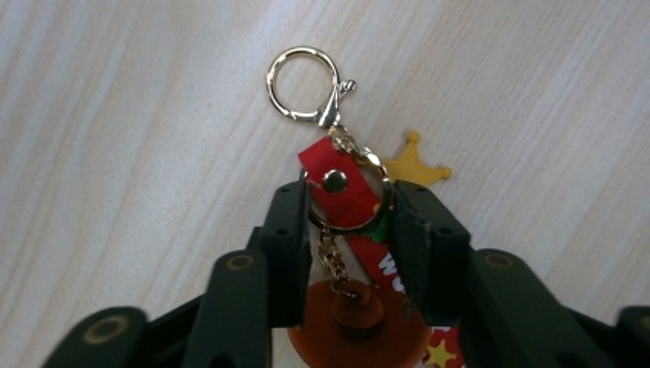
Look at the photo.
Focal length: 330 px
**What's the depth of the spot at pixel <419, 299> in this frame? A rough figure will do.**
approx. 3 in

**How far into the scene is the spot at pixel <83, 78>, counting from the camera? A rough figure will do.**
approx. 4 in

**If I'm looking through this camera, how far away is the spot at pixel <472, 91>? A rough figure will do.**
approx. 4 in

**Q: distance between the spot at pixel <77, 276> and the spot at pixel <419, 299>? A rough figure will do.**
approx. 4 in

